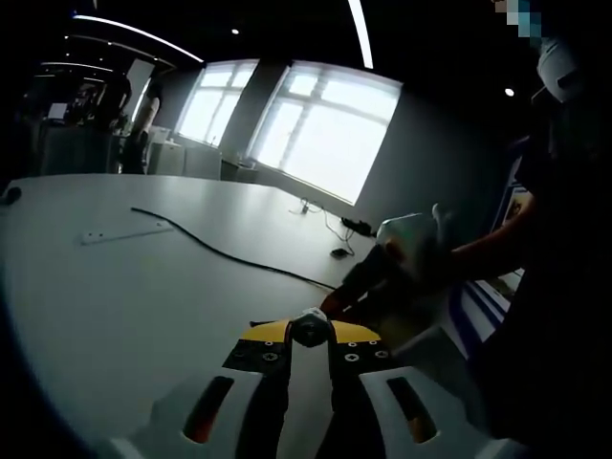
**Question:** does pixel (281,273) sit closer to the lens than the gland at (309,328) does
(yes/no)
**Answer:** No

**Question:** please estimate depth for pixel (202,159)
Tell me briefly.
**Answer:** Pixel (202,159) sits about 1584 millimetres away.

**Question:** How far is pixel (259,90) from where the picture was taken? Tell me briefly.
**Answer:** It's 2569 millimetres away.

**Question:** Estimate the camera's range to pixel (443,356). Tell me briefly.
**Answer:** It's about 217 millimetres away.

